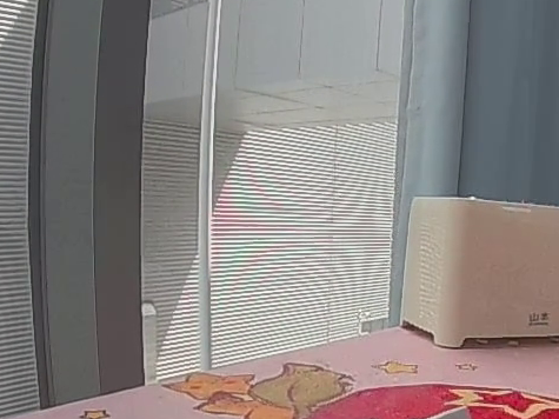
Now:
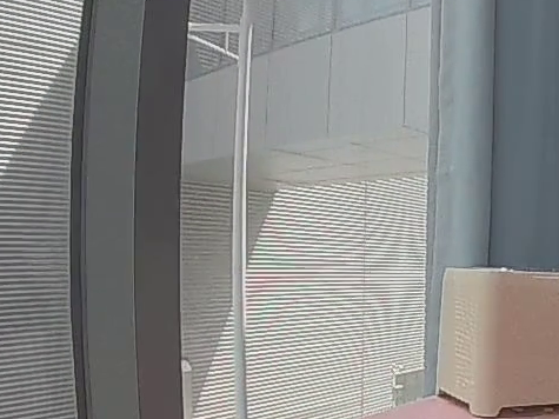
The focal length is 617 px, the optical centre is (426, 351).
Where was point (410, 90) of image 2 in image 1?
[384, 22]
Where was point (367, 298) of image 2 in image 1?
[334, 249]
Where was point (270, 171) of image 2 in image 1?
[239, 112]
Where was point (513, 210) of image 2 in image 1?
[484, 152]
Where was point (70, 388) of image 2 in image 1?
[27, 315]
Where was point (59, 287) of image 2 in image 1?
[17, 210]
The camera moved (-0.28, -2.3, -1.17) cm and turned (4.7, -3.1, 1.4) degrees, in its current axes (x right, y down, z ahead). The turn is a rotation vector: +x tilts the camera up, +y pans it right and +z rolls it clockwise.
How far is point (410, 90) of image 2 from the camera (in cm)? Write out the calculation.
Match in image 1: (384, 22)
Lens distortion: too large to triangulate
Estimated depth ~ 117.8 cm
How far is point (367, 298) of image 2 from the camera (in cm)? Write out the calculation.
Match in image 1: (334, 249)
Lens distortion: small
Without the rotation = (334, 249) rotated by (-4.7, 3.1, -1.4) degrees = (367, 303)
Parallax in y = 303 - 298 = 5 px, too small to triangulate
Estimated depth ~ 116.0 cm
